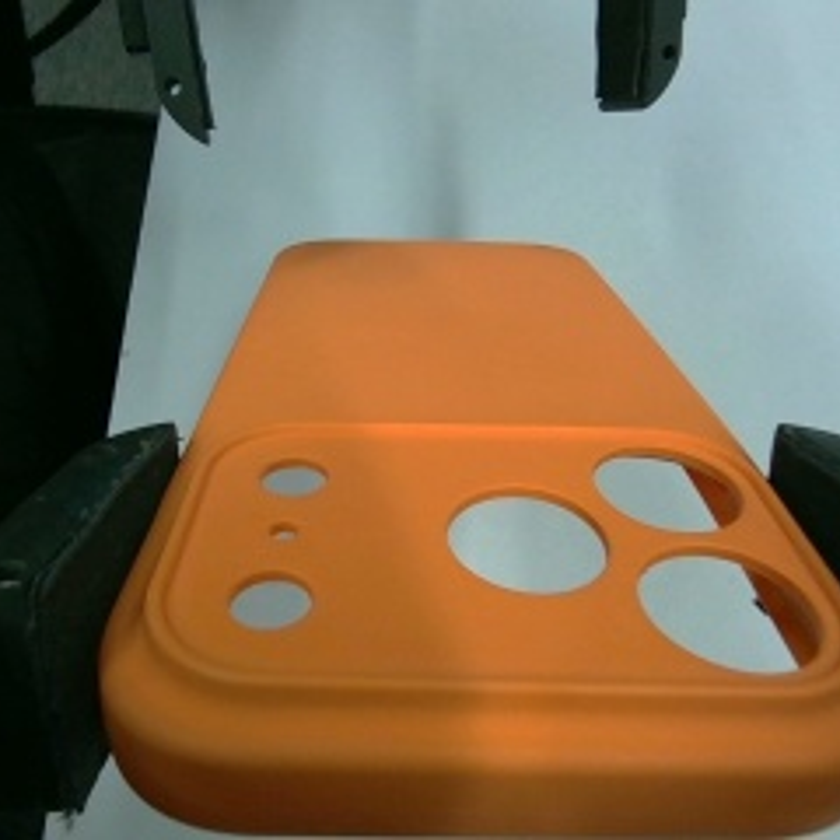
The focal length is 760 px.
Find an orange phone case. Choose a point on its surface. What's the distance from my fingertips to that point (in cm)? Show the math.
Where the fingertips would meet: pixel (464, 463), depth ≈ 11.2 cm
Orange phone case: pixel (449, 705), depth ≈ 6.1 cm
Ahead = object depth − fingertip depth = 6.1 − 11.2 = -5.1 cm
Right of the fingertips ≈ -0.5 cm
Down from the fingertips ≈ 1.6 cm
Distance = √(ahead² + right² + down²) = √((-5.1)² + (-0.5)² + 1.6²) = 5.4 cm
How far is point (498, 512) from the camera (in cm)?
23.8
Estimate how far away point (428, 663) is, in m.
0.063
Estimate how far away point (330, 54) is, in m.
0.293
